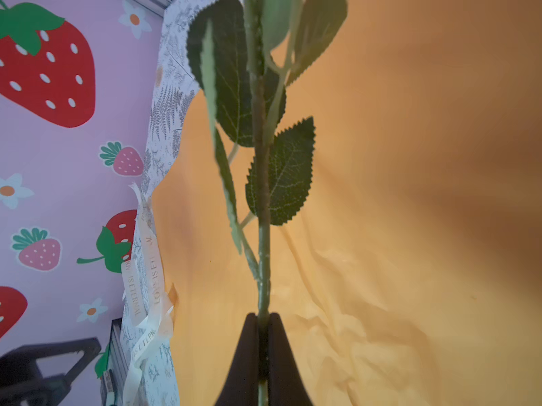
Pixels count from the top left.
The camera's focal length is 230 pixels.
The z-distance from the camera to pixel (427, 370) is 126 millimeters.
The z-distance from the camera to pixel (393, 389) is 136 millimeters.
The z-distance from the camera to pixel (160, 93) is 441 millimeters.
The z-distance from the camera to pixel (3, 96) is 374 millimeters.
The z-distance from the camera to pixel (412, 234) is 133 millimeters.
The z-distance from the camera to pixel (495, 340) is 109 millimeters.
